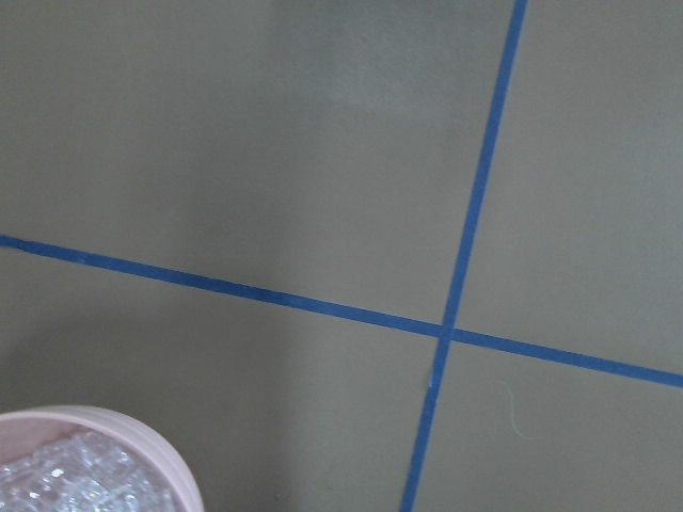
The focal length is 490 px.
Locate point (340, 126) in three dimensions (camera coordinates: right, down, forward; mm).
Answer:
(-1, -101, 388)

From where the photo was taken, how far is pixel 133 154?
384 millimetres

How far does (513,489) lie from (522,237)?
20.1cm

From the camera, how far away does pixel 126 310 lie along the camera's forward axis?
1.263 ft

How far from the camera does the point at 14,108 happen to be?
1.252 ft

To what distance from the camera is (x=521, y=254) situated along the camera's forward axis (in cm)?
39.2

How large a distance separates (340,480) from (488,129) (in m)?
0.301

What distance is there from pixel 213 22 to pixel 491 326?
12.74 inches

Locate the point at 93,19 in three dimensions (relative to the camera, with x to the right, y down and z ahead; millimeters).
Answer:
(-194, -183, 383)

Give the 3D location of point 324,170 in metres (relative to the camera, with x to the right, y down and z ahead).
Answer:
(-0.014, -0.066, 0.388)

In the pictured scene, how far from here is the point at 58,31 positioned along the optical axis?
0.382m

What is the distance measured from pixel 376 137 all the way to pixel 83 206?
23.4 centimetres

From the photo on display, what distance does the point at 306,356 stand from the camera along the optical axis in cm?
38.9

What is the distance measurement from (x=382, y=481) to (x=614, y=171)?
12.14 inches

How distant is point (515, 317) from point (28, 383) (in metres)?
0.386

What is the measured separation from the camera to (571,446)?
394 mm

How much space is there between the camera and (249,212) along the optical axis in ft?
1.268

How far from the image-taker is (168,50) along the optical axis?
1.260 ft
